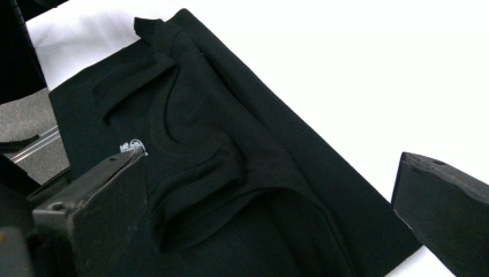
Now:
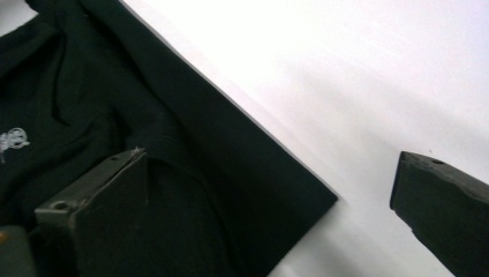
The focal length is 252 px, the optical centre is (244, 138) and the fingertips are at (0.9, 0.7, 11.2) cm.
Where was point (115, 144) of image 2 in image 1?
[242, 169]
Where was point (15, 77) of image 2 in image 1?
[134, 96]
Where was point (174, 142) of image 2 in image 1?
[295, 174]
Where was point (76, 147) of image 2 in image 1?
[210, 167]
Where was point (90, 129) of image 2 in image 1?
[218, 153]
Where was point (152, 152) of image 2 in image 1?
[279, 181]
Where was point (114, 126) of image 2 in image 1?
[238, 153]
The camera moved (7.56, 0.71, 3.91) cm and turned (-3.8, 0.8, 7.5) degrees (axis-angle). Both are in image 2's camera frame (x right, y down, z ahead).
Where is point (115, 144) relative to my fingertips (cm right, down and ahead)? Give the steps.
In image 1: (242, 169)
Lens distortion: small
Corrected for the turn = (242, 169) rotated by (3.8, -0.8, -7.5) degrees = (241, 152)
Shift in x = 241 − 115 = 126 px
Pixels from centre = 241 − 244 = -3 px
Depth = (focal length × move right − pixels from centre × move ahead) / shift = (252 × 7.56 − (-3) × 3.91) / 126 = (1905.12 − (-11.73)) / 126 = 1916.85 / 126 = 15.2 cm
Right of the camera = (x − centre x) × depth / focal length = (115 − 244) × 15.2 / 252 = -7.8 cm
Down from the camera = (y − centre y) × depth / focal length = (144 − 138) × 15.2 / 252 = 0.4 cm
From the fingertips = (right, down, depth) − fingertips = (-7.8, 0.4, 15.2) − (0.9, 0.7, 11.2) = (-8.7, -0.3, 4.0) cm
Would the fingertips close on that exact spot? no
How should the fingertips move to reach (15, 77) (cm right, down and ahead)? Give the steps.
In image 1: (134, 96)
Lens distortion: small
Corrected for the turn = (134, 96) rotated by (3.8, -0.8, -7.5) degrees = (123, 94)
Shift in x = 123 − 15 = 108 px
Pixels from centre = 123 − 244 = -121 px
Depth = (focal length × move right − pixels from centre × move ahead) / shift = (252 × 7.56 − (-121) × 3.91) / 108 = (1905.12 − (-473.11)) / 108 = 2378.23 / 108 = 22.0 cm
Right of the camera ≈ -20.2 cm
Down from the camera ≈ -5.3 cm
From the fingertips = (right, down, depth) − fingertips = (-20.2, -5.3, 22.0) − (0.9, 0.7, 11.2) = (-21.1, -6.0, 10.8) cm
Would the fingertips close on that exact spot? no
